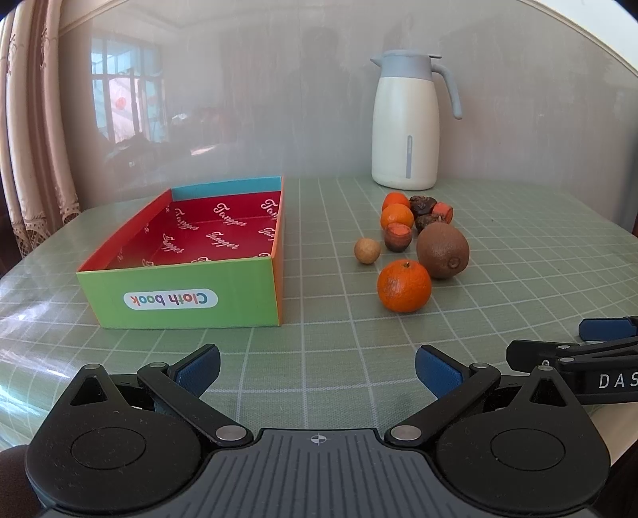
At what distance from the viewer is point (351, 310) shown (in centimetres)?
23.2

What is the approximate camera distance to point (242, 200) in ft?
1.30

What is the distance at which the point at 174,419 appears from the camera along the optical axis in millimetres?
61

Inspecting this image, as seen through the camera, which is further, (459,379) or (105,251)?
(105,251)

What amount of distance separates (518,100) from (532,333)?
655 millimetres

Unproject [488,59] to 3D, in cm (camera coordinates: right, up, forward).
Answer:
(39.1, 49.7, 46.6)

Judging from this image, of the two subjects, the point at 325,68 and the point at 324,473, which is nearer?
the point at 324,473

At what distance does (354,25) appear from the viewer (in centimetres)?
44.7

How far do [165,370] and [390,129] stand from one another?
507 mm

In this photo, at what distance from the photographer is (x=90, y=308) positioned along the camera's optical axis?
23.3cm

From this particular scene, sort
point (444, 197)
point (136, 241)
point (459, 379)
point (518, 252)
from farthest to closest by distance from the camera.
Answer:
1. point (444, 197)
2. point (518, 252)
3. point (136, 241)
4. point (459, 379)

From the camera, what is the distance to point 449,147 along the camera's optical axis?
22.87 inches

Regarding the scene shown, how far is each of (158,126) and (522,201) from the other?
78.8 centimetres

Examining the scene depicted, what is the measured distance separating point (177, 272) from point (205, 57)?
21.88 inches

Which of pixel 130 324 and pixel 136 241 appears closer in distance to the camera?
pixel 130 324

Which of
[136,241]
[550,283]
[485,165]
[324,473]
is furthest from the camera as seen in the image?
[485,165]

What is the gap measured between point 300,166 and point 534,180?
620 mm

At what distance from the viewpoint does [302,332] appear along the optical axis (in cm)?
21.2

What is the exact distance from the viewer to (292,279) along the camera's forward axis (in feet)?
0.90

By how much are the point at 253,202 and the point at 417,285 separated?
27.1 centimetres

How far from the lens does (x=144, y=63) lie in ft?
1.48

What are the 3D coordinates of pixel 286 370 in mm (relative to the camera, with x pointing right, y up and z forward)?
(-20, -60, 179)

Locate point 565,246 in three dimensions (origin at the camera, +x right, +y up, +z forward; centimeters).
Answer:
(35.7, 4.2, 31.9)
